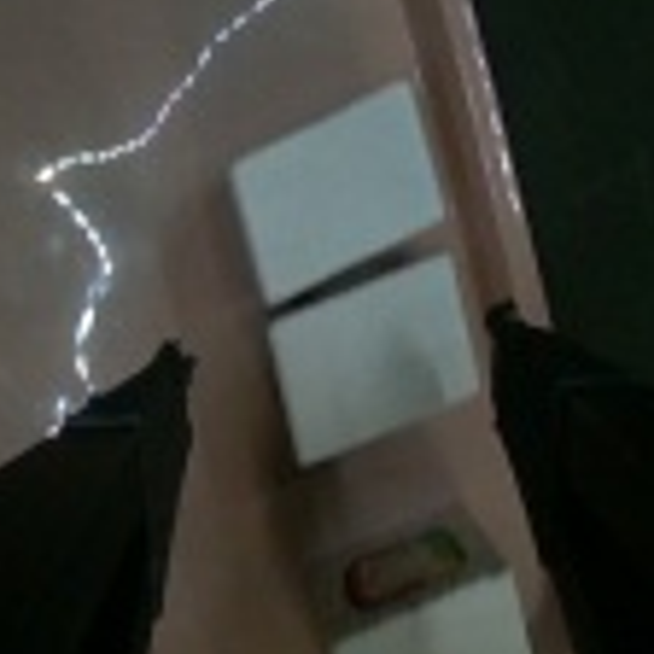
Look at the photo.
What is the distance between the camera and the spot at pixel column 61, row 242?
(A) 11.6 centimetres
(B) 19.2 centimetres
Answer:
B
From this vantage point, how far off is the spot at pixel column 551, row 154?
(A) 38.5 centimetres
(B) 10.2 centimetres
(C) 19.9 centimetres
(D) 5.3 centimetres
Answer:
C
Guess how far the spot at pixel column 195, row 242 is from the lens.
(A) 19.3 centimetres
(B) 13.5 centimetres
Answer:
A
Estimate how far from the lens the spot at pixel column 639, row 306 is.
(A) 9.9 centimetres
(B) 2.4 centimetres
(C) 20.1 centimetres
(D) 4.9 centimetres
Answer:
C
